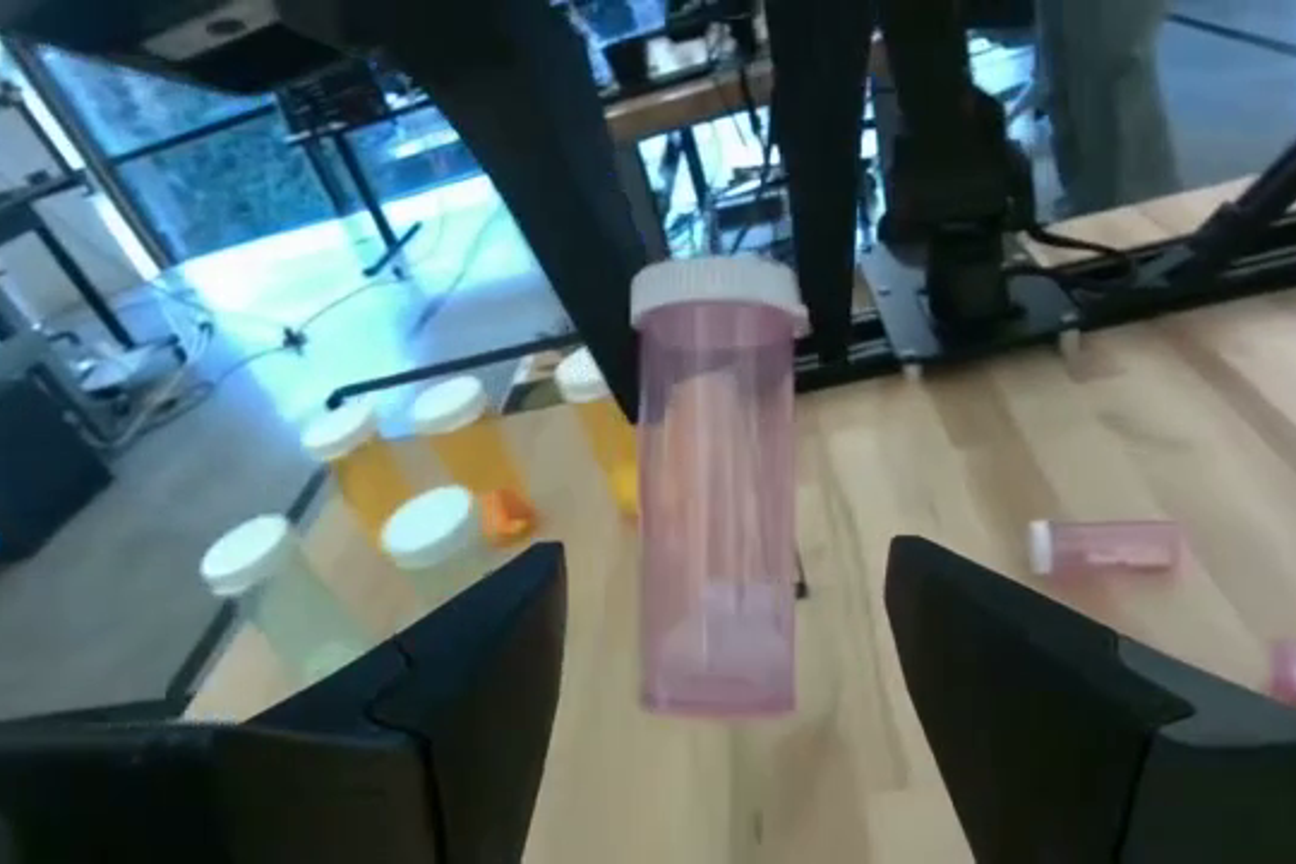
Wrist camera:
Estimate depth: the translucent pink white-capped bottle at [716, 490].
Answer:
Somewhere near 10.1 centimeters.
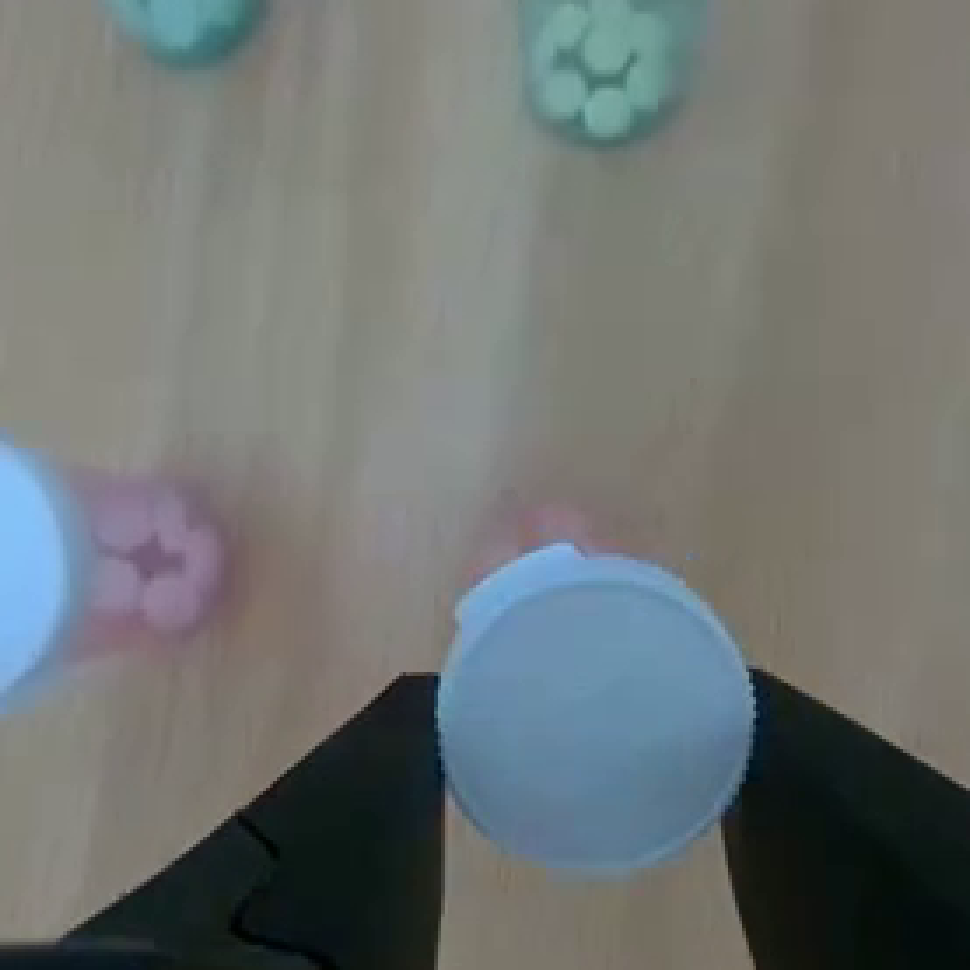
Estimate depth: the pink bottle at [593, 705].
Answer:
Somewhere near 9.1 centimeters.
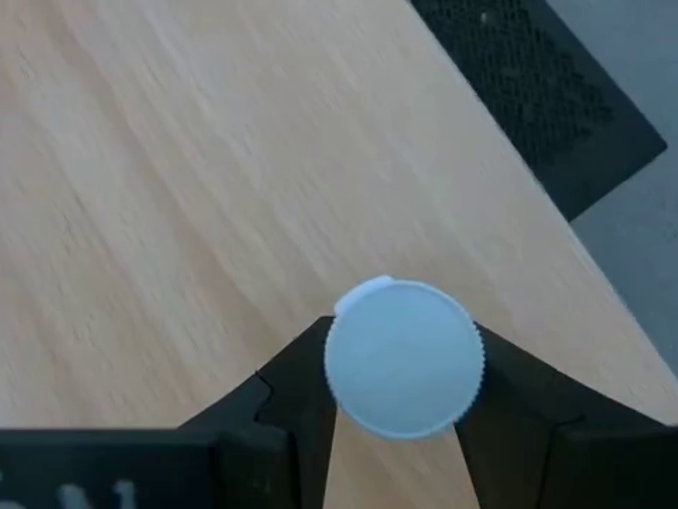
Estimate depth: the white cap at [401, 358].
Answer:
Somewhere near 7.6 centimeters.
